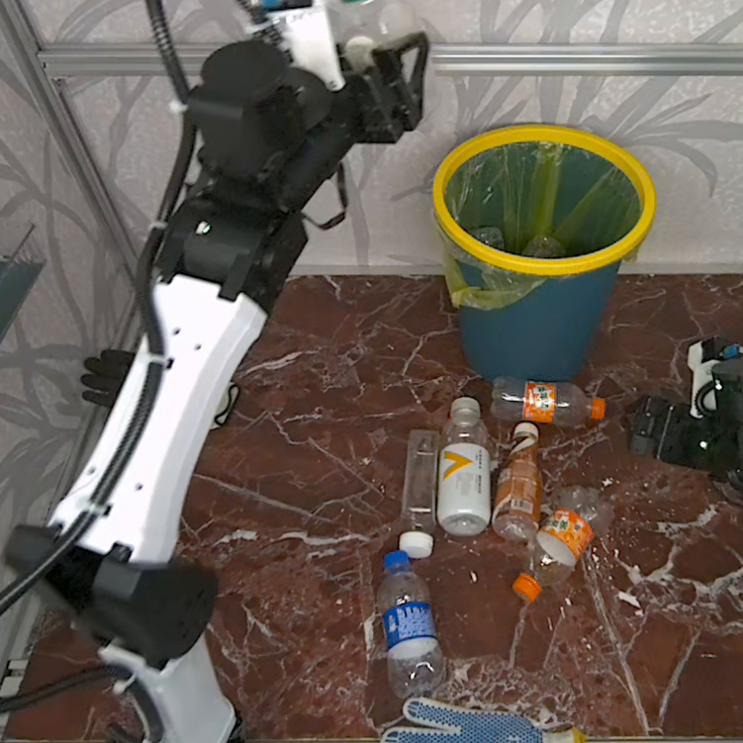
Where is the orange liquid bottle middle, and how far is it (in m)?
(518, 485), 0.920 m
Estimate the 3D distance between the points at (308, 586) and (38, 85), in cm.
74.9
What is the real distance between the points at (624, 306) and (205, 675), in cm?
84.4
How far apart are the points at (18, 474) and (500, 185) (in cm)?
75.3
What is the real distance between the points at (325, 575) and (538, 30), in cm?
75.8
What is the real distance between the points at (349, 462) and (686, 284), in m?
0.636
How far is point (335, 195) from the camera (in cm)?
63.4
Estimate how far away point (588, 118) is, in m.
1.077
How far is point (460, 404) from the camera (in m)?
1.034
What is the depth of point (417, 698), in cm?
80.2
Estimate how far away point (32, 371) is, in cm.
99.0
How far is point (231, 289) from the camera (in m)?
0.481
